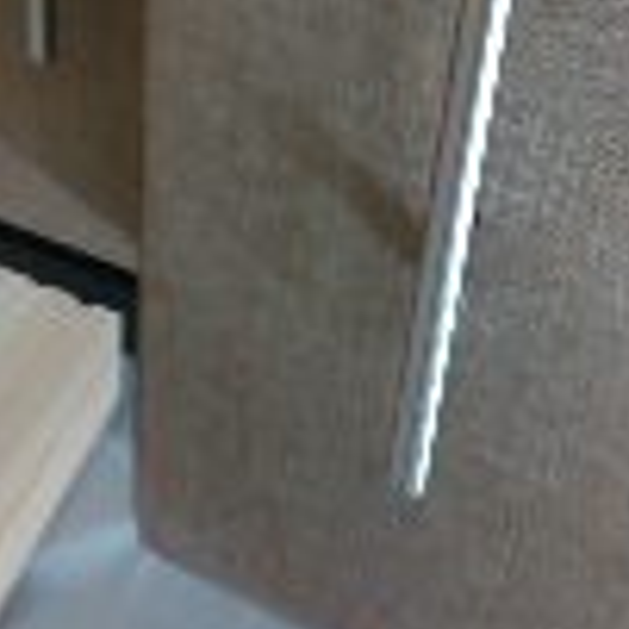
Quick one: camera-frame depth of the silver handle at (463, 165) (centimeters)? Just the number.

17.7

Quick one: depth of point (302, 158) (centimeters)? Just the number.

22.1

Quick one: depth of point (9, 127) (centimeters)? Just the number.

42.2

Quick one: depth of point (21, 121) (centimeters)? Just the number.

41.8

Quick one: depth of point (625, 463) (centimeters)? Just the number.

22.5

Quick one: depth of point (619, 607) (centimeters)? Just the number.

24.3

